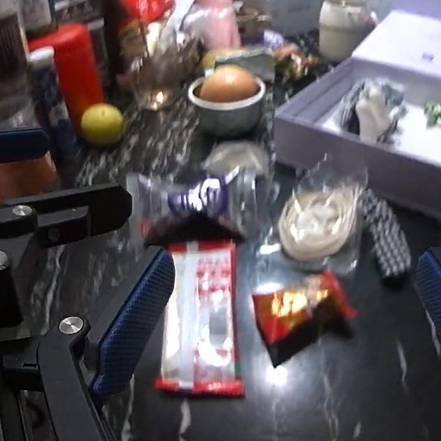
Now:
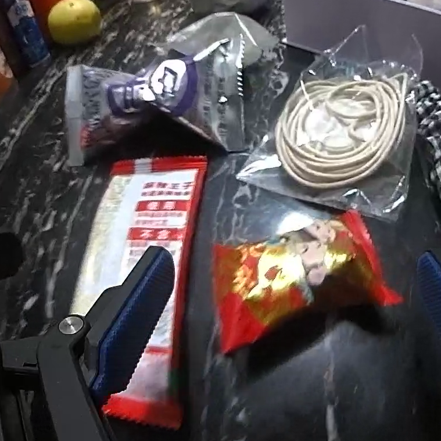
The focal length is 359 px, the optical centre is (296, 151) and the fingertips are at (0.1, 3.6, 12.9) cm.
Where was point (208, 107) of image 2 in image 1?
[235, 212]
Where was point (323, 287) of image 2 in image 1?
[317, 309]
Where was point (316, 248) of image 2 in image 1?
[311, 289]
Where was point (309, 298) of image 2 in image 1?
[311, 315]
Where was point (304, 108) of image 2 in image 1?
[295, 212]
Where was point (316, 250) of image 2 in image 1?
[312, 290]
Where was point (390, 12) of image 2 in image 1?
[347, 145]
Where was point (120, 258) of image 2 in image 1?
[193, 304]
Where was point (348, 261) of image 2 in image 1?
[329, 296]
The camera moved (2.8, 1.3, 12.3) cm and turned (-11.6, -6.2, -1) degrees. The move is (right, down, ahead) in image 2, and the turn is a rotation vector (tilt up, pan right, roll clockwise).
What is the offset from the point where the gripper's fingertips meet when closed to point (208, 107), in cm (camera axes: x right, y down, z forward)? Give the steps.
Same point in image 1: (235, 212)
Lens distortion: small
With the camera's turn undone = (235, 212) rotated by (11.6, 6.2, 1) degrees = (275, 138)
Disparity in x = 275 − 208 = 67 px
Pixels from centre = 275 − 296 = -21 px
Depth = (focal length × move right − pixels from centre × move ahead) ÷ disparity = (359 × 2.8 − (-21) × 12.3) ÷ 67 = (1005.2 − (-258.3)) ÷ 67 = 1263.5 ÷ 67 = 18.9 cm
Right of the camera ≈ -4.8 cm
Down from the camera ≈ -2.4 cm
From the fingertips = (right, down, depth) − fingertips = (-4.8, -2.4, 18.9) − (0.1, 3.6, 12.9) = (-4.9, -6.0, 6.0) cm
Between the fingers? no
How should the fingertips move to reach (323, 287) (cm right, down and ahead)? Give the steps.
Same point in image 1: (317, 309)
Lens distortion: too large to triangulate
Depth ≈ 11.5 cm
Right of the camera ≈ 0.9 cm
Down from the camera ≈ 4.6 cm
From the fingertips = (right, down, depth) − fingertips = (0.9, 4.6, 11.5) − (0.1, 3.6, 12.9) = (0.8, 1.0, -1.4) cm
Between the fingers? yes
